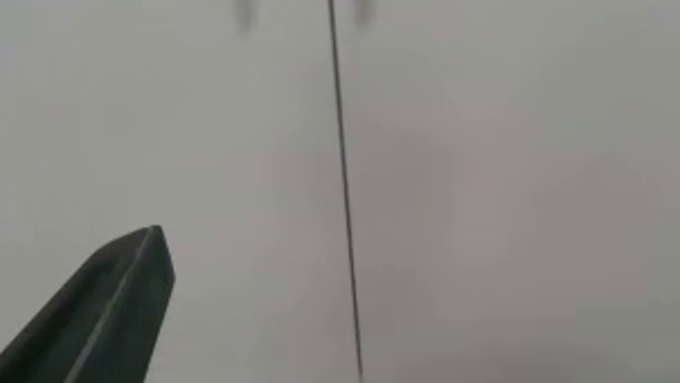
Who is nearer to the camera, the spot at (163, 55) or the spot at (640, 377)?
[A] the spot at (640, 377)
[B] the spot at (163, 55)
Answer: [B]
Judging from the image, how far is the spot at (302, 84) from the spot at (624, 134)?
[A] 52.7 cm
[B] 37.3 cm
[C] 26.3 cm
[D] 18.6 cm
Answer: [C]
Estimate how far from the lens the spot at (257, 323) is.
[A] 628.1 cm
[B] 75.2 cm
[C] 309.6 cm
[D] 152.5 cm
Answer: [B]
